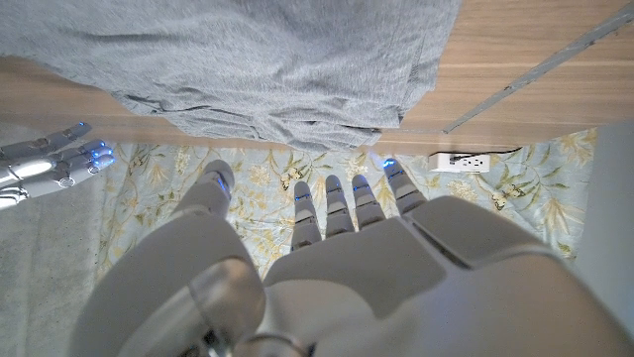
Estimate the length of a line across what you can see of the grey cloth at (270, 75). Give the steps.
True span ≈ 43.8 cm
Edges: (62, 75), (435, 75)
Apparent span = 435 - 62 = 373 px
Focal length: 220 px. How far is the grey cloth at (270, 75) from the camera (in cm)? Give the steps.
Distance from the camera = focal length * true span / apparent span = 220 * 43.8 / 373 = 25.8 cm
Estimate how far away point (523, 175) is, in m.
0.64
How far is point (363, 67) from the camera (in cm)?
22.7
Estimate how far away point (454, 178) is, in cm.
70.5
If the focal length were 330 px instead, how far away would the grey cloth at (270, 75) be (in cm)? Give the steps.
Distance from the camera = focal length * true span / apparent span = 330 * 43.8 / 373 = 38.8 cm
